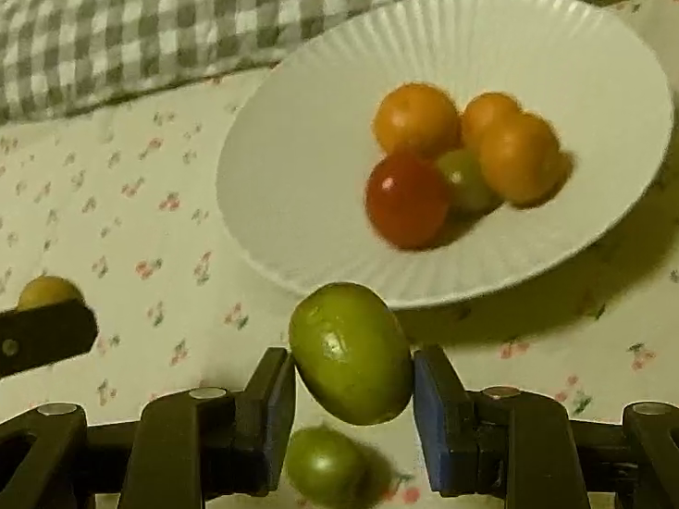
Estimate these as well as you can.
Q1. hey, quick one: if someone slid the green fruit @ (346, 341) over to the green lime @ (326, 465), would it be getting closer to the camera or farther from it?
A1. Farther.

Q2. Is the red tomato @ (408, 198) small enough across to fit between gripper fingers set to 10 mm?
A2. No.

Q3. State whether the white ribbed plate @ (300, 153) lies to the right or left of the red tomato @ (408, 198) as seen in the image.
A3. Left.

